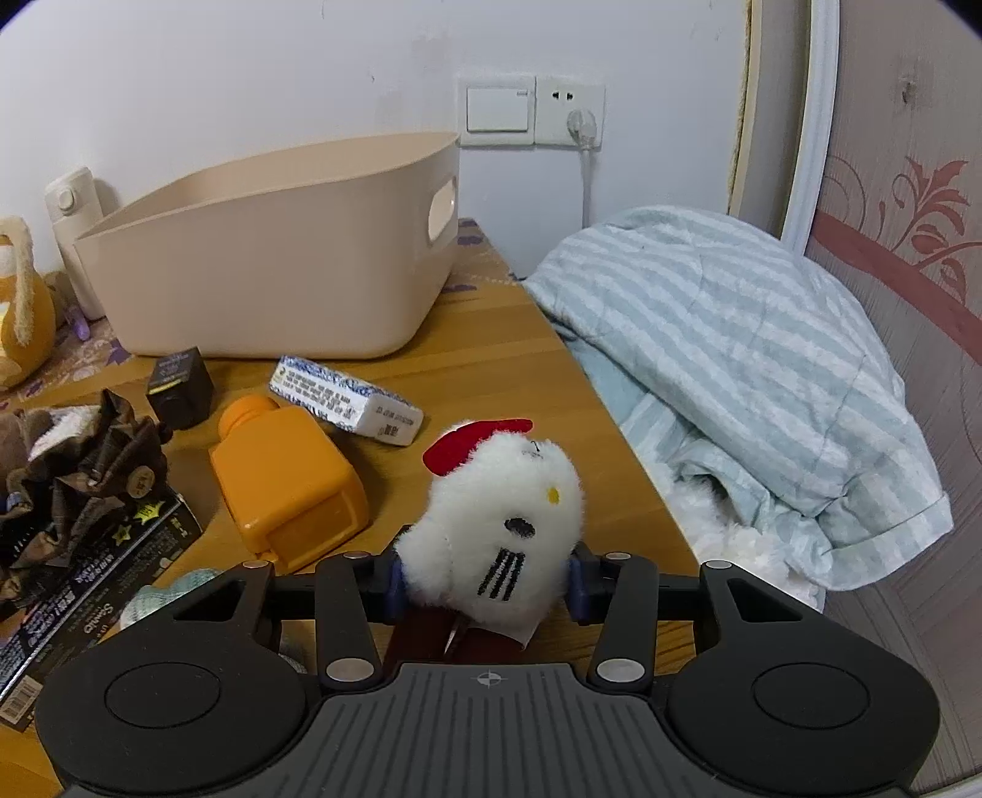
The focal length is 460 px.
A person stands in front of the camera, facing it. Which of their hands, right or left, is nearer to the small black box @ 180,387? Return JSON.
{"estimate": "right"}
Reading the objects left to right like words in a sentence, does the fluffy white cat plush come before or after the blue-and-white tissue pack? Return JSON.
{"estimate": "after"}
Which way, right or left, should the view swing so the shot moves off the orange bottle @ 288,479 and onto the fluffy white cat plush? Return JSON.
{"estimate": "right"}
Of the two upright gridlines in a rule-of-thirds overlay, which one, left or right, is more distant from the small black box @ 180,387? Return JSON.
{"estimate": "right"}
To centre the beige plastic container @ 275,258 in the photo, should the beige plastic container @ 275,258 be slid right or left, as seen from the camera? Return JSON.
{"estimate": "right"}
